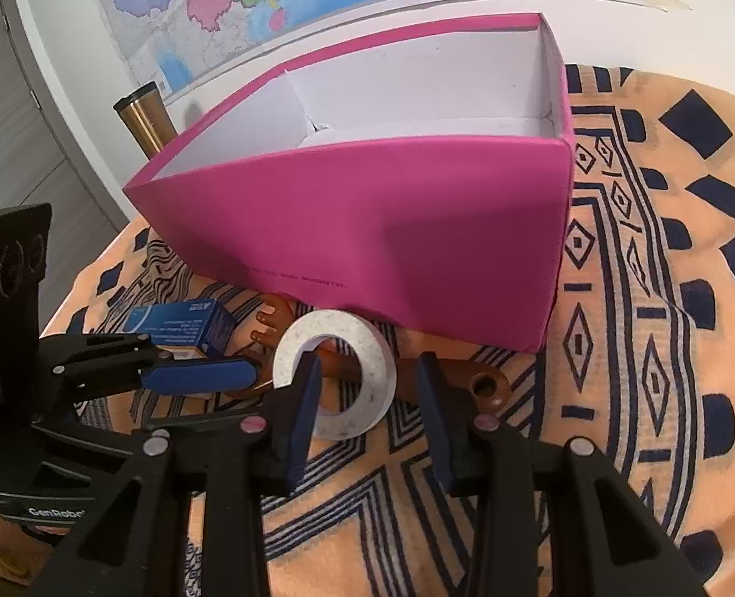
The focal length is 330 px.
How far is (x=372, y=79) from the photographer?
0.286m

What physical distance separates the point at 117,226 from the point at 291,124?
4.294 feet

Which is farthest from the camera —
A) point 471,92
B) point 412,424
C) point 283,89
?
point 283,89

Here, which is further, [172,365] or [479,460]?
[172,365]

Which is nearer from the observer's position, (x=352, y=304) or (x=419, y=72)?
(x=352, y=304)

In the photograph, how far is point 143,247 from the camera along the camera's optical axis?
36.5cm

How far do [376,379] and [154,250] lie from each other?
0.307 metres

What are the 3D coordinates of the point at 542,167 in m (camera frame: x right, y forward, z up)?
(0.042, 0.067, 0.031)

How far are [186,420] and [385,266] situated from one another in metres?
0.099

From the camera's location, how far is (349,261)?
140 millimetres

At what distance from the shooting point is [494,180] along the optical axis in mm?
77

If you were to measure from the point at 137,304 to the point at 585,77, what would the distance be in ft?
1.573

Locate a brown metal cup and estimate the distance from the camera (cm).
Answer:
(146, 119), 38.7 cm

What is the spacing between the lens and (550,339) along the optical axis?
0.138m

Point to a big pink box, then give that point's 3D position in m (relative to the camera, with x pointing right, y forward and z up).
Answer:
(390, 231), at (0.008, 0.112, 0.023)

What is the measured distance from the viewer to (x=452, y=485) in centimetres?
6.7

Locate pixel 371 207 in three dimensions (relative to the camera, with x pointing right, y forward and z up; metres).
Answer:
(0.001, 0.106, 0.030)

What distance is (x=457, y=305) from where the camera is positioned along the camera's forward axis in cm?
13.2

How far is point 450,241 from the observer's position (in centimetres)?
10.4

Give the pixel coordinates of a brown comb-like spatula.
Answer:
(480, 381)

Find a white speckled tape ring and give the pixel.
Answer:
[336, 371]
